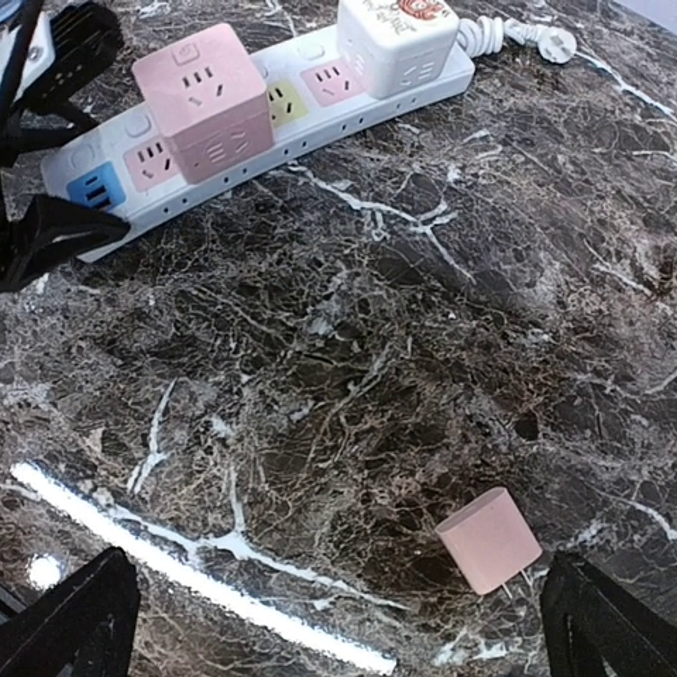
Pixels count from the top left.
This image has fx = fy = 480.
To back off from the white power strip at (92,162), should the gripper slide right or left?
right
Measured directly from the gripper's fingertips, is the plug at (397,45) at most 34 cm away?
Yes
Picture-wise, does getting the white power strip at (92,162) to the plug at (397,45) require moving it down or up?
up
